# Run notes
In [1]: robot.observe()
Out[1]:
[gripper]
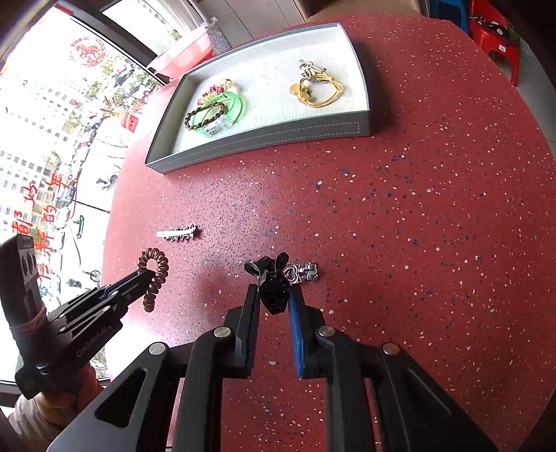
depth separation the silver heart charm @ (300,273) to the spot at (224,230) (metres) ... 0.044
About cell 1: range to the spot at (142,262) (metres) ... 0.193
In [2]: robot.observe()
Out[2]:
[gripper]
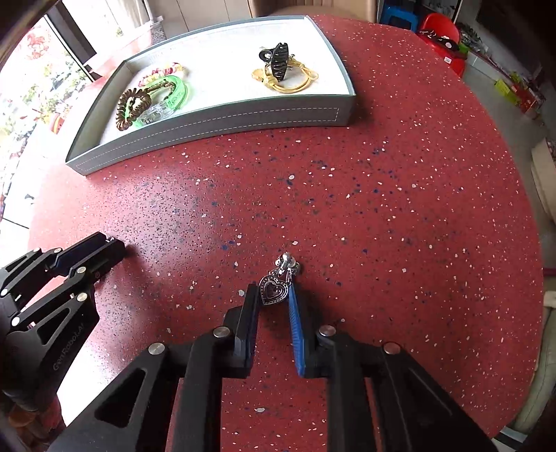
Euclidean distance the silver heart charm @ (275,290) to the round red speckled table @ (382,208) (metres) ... 0.093
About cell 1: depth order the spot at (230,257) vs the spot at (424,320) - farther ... spot at (230,257)
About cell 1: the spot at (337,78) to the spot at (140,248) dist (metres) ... 0.364
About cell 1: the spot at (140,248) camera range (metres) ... 0.285
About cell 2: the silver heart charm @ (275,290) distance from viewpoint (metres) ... 0.128
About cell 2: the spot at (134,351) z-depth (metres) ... 0.125
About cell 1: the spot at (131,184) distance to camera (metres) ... 0.342
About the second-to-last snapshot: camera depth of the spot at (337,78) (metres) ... 0.200
